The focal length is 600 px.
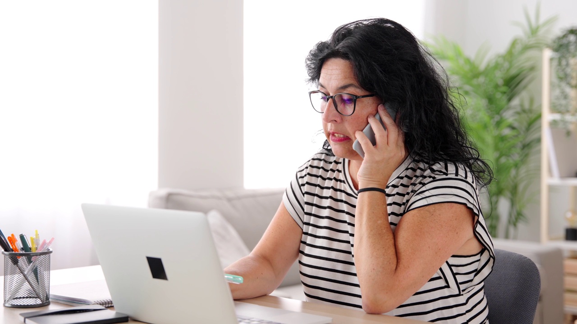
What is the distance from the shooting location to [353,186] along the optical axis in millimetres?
1506

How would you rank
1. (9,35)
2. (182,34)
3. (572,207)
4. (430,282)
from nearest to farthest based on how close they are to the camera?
1. (430,282)
2. (9,35)
3. (182,34)
4. (572,207)

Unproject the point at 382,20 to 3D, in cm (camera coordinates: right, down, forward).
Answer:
(23, -34, 145)

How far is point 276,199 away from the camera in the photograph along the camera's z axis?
9.93ft

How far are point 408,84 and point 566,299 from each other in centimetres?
277

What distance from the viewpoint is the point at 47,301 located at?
1.19 meters

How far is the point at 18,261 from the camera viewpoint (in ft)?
3.78

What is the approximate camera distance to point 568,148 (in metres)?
3.90

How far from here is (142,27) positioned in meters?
2.79

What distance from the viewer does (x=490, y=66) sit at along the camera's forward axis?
4266 millimetres

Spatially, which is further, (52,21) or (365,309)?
(52,21)

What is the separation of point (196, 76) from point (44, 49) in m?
0.78

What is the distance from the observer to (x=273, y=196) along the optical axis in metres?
3.04

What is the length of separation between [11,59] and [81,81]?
300 millimetres

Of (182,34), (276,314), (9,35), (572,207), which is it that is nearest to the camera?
(276,314)

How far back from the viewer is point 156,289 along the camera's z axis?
3.24 feet

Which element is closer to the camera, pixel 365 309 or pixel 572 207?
pixel 365 309

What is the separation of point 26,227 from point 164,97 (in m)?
0.86

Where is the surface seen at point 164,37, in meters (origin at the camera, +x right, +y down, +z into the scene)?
(-0.59, -0.60, 2.86)

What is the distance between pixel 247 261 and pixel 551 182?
303cm

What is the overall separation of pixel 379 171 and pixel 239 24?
81.7 inches

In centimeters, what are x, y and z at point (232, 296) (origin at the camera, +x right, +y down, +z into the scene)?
(-12, 28, 126)

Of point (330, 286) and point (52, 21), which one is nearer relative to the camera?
point (330, 286)
